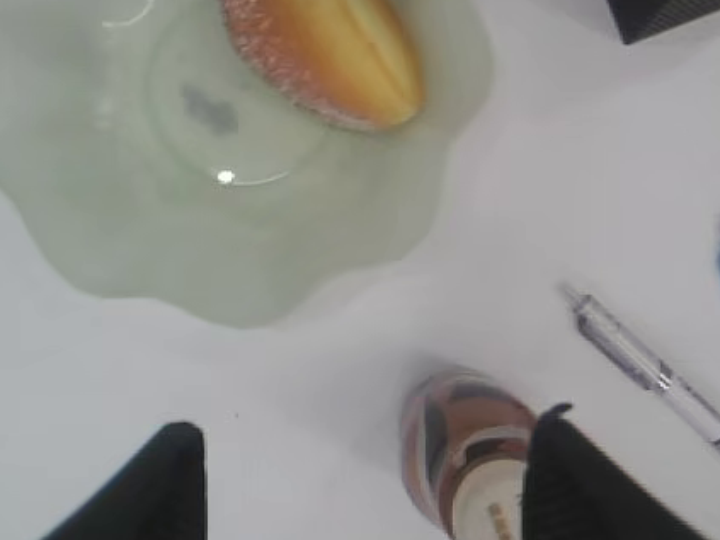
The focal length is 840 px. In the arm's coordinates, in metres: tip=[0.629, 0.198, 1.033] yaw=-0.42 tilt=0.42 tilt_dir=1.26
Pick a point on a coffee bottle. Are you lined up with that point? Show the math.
Coffee bottle: pixel (475, 476)
Spot straight below the gripper: (384, 357)
Offset right in the picture: about 0.027 m
Offset up in the picture: about -0.022 m
Picture right, in the arm's axes = (cos(yaw), sin(yaw)) = (cos(-0.42), sin(-0.42)) = (0.913, -0.408)
Picture up, in the arm's axes = (-sin(yaw), cos(yaw)) = (0.408, 0.913)
Move = offset right * picture right + offset up * picture up = 0.027 * (0.913, -0.408) + (-0.022) * (0.408, 0.913) = (0.016, -0.031) m
Target = tip + move = (0.629, 0.198) + (0.016, -0.031) = (0.645, 0.167) m
Length of the move = sqrt(0.016^2 + (-0.031)^2) = 0.035 m
Lined up (within 0.02 m)? 0.035 >= 0.02, so no
